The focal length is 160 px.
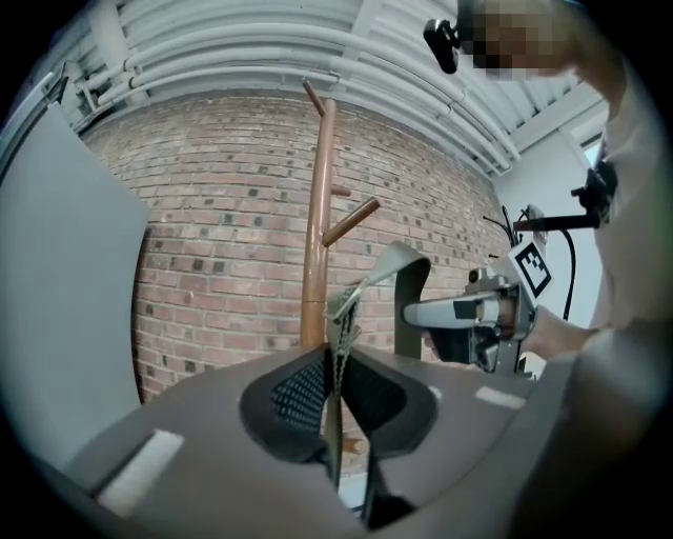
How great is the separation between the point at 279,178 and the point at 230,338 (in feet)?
2.020

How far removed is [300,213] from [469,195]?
52.56 inches

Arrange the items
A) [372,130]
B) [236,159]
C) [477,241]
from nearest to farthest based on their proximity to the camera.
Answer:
[236,159] → [372,130] → [477,241]

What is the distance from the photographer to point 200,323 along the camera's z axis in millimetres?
410

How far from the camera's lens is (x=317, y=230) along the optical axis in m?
0.215

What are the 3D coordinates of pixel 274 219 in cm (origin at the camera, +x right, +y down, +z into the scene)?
(-22.1, -17.6, 53.8)

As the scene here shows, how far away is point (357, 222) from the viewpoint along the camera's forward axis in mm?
199

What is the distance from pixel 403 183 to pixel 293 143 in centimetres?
59.0

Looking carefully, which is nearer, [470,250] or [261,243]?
[261,243]

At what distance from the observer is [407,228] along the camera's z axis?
698 millimetres

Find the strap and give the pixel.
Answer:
(405, 258)

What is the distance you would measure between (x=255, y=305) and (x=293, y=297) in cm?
13.0

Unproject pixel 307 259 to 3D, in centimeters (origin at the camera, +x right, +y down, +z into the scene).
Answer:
(-3.8, -1.2, 21.0)

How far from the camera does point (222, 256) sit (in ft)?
1.533

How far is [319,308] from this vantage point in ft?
0.639

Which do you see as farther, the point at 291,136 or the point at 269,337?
the point at 291,136

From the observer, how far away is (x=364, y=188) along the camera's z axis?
0.670 meters

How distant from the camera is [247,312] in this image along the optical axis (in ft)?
1.516
